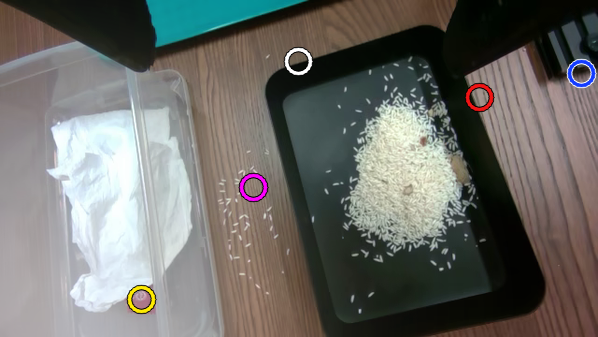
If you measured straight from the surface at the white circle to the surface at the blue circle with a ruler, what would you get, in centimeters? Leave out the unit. 28.9
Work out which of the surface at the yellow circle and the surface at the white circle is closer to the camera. surface at the yellow circle
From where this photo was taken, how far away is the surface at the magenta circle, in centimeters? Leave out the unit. 33.5
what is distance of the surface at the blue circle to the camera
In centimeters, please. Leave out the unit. 30.1
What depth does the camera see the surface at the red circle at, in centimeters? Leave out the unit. 31.2
